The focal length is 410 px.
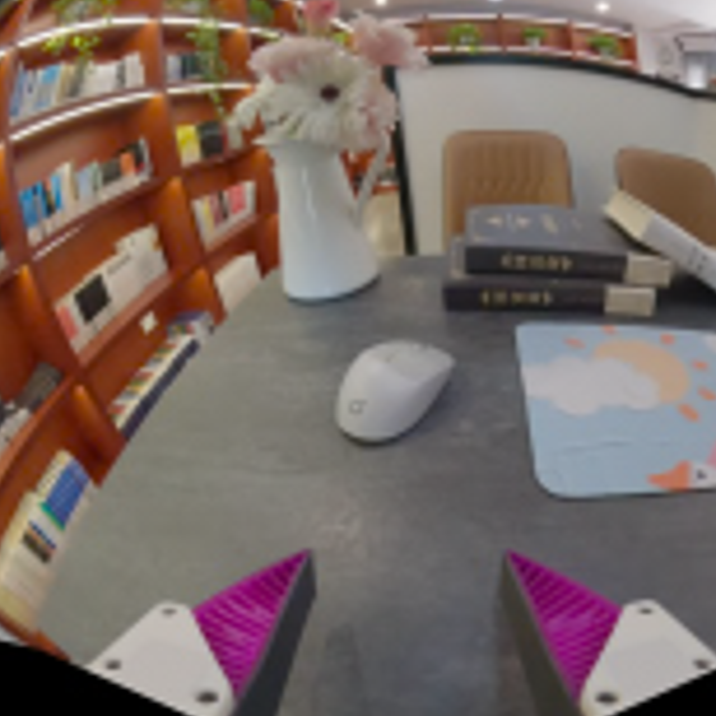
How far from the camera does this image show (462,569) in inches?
7.56

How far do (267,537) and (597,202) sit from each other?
1.48 metres

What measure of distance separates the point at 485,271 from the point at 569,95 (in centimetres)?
116.5

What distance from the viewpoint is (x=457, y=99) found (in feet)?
3.76

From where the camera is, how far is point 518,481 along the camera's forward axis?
232 mm

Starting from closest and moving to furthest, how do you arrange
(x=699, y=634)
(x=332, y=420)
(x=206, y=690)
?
1. (x=206, y=690)
2. (x=699, y=634)
3. (x=332, y=420)

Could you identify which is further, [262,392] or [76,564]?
[262,392]

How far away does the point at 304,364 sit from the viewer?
384mm

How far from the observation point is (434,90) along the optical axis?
114.7 centimetres

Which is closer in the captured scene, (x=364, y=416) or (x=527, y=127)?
(x=364, y=416)

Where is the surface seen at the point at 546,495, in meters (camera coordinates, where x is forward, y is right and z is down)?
(0.218, 0.114, 0.082)

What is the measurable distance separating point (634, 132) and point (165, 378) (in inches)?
81.10

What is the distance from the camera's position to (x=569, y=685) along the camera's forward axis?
5.6cm

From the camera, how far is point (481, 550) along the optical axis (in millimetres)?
199

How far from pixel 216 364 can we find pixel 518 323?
12.46 inches

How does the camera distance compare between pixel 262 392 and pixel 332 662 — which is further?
pixel 262 392

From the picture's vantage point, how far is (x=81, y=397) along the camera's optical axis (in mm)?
1133

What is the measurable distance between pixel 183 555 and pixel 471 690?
194mm

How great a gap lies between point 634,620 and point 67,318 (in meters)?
1.53

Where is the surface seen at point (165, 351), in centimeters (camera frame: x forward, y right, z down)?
(173.6, -89.6, -5.0)

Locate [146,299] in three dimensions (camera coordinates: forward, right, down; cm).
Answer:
(142.2, -82.7, -24.2)

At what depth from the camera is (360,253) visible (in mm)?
489

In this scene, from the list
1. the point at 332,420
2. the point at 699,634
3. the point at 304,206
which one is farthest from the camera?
the point at 304,206
